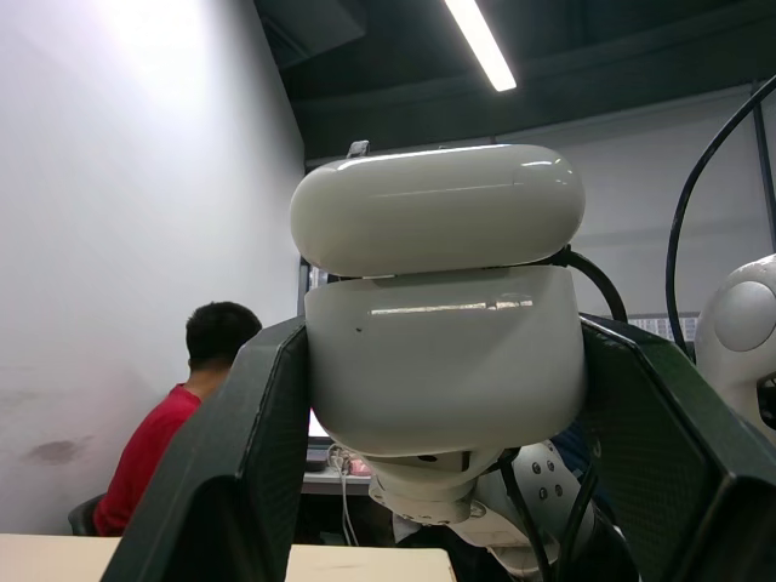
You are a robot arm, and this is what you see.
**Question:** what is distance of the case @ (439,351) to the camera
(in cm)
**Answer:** Approx. 8.7 centimetres.

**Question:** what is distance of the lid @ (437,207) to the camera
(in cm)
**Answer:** Approx. 8.1 centimetres.

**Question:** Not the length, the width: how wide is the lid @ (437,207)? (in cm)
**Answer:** Approx. 2.1 centimetres.

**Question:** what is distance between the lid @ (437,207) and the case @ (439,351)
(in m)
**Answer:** Approx. 0.025 metres.

